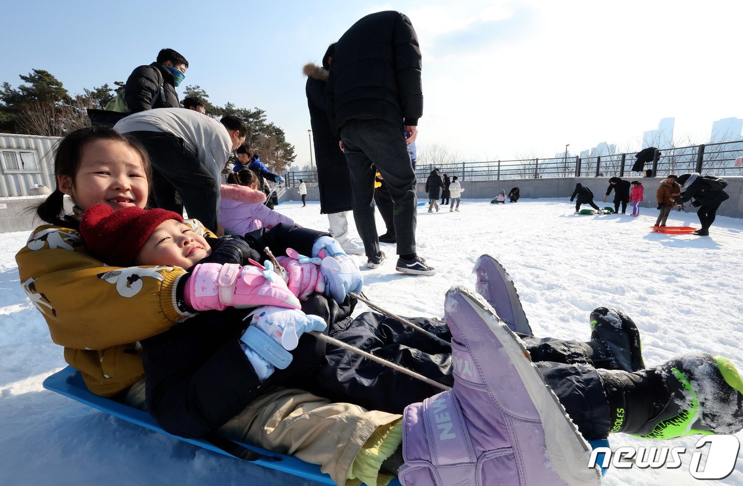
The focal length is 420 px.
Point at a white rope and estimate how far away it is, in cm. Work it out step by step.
Location: (377, 359)
Opposite edges: (310, 332), (450, 389)
Size in the image = √((450 − 310)² + (389 − 332)²) = 151 px
Physical size ≈ 18.2 cm
Depth = focal length × physical size / size in the image = 420 × 18.2 / 151 = 50.6 cm
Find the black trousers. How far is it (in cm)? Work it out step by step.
Location: (438, 368)
Opposite edges: (325, 356), (603, 392)
Size in the image = √((603 − 325)² + (392 − 356)²) = 280 px
Physical size ≈ 35.7 cm
Depth = focal length × physical size / size in the image = 420 × 35.7 / 280 = 53.6 cm
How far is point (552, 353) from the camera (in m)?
0.554
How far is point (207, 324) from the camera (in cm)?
53.2
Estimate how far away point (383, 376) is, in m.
0.533
